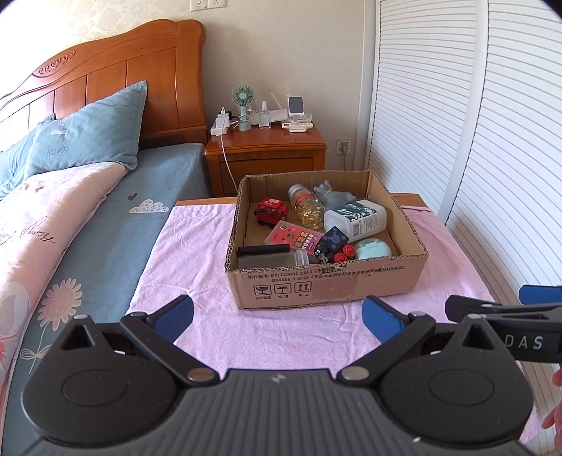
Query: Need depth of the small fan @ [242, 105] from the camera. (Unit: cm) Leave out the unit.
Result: 105.6
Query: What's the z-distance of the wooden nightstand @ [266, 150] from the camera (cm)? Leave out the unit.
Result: 97.6
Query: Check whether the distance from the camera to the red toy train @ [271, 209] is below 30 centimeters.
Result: No
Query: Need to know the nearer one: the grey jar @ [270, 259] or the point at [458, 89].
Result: grey jar @ [270, 259]
